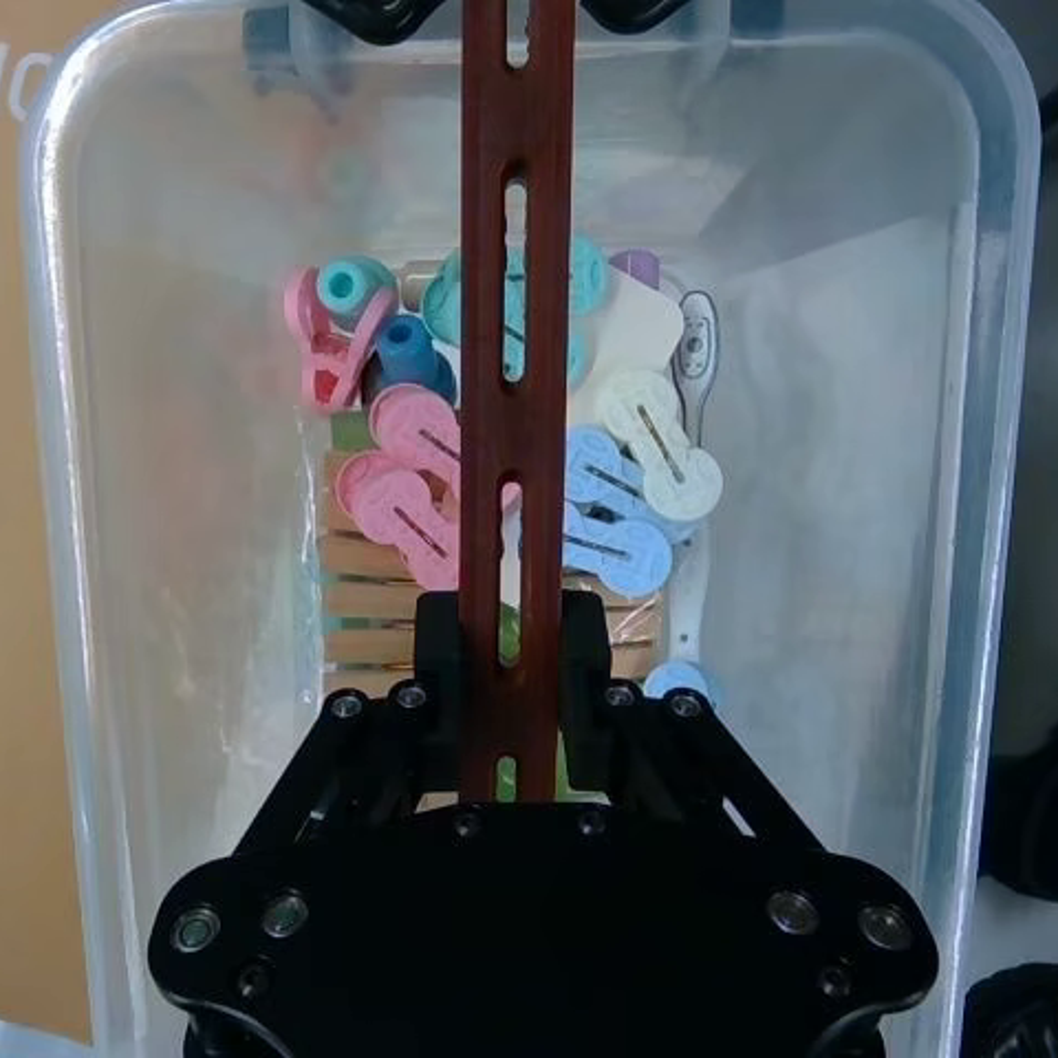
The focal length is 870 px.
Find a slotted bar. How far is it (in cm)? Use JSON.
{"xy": [519, 111], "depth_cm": 15.2}
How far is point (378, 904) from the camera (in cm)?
11.2
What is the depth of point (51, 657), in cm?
47.5
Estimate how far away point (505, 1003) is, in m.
0.100
